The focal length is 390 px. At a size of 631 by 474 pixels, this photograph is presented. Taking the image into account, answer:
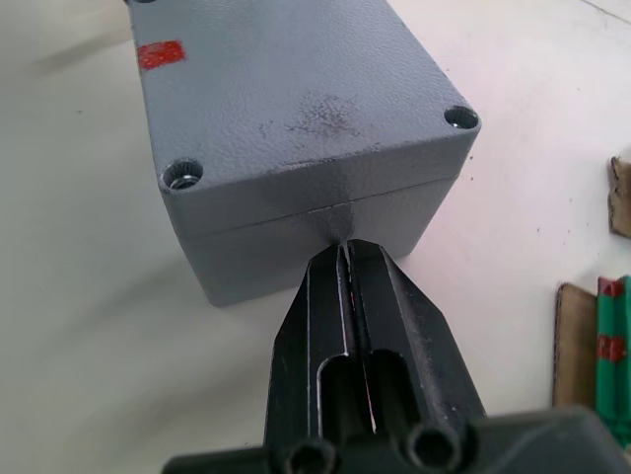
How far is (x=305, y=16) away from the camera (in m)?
0.097

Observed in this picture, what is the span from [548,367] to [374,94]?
0.307ft

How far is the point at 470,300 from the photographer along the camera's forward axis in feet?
0.386

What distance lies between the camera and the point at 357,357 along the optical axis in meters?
0.067

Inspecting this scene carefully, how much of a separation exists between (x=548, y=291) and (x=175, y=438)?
0.118 m

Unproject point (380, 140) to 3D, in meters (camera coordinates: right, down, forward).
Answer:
(0.013, -0.019, 0.077)

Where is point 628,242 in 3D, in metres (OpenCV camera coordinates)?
(0.118, 0.003, 0.143)

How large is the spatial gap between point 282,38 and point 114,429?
0.100 metres

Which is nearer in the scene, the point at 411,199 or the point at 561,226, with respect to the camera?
the point at 411,199

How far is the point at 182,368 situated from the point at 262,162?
0.192 feet

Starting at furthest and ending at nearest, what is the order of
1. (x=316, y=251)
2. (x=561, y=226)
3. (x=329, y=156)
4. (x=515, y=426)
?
(x=561, y=226)
(x=316, y=251)
(x=329, y=156)
(x=515, y=426)

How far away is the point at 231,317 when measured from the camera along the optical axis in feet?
0.344

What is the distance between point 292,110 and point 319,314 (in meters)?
0.042

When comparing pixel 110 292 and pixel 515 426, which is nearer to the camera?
pixel 515 426

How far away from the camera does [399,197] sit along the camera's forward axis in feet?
0.296

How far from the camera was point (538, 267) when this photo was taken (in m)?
0.129

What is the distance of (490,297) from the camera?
0.393 feet

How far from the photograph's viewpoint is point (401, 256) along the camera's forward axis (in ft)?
0.390

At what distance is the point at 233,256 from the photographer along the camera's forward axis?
0.283 feet

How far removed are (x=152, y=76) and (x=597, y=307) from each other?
143mm

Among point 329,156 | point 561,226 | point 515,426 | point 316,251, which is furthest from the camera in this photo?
point 561,226

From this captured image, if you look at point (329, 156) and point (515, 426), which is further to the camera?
point (329, 156)

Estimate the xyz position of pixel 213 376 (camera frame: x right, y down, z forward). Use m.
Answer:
(-0.026, 0.036, 0.097)
